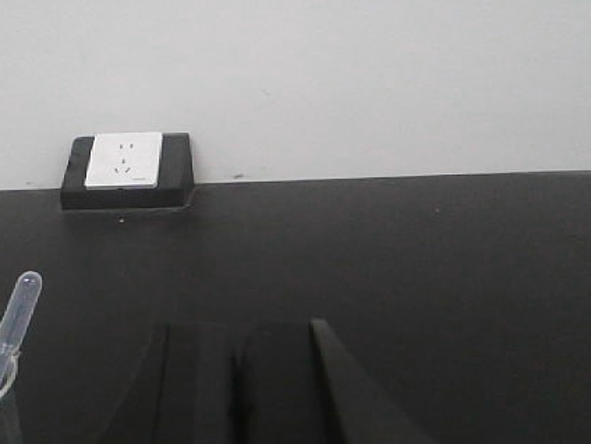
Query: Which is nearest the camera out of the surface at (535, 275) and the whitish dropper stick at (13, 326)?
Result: whitish dropper stick at (13, 326)
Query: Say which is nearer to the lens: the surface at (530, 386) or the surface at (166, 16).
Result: surface at (530, 386)
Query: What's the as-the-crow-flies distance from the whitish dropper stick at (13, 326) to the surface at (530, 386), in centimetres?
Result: 32.0
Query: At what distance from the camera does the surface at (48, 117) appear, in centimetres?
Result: 84.0
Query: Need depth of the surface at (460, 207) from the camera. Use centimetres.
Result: 76.6
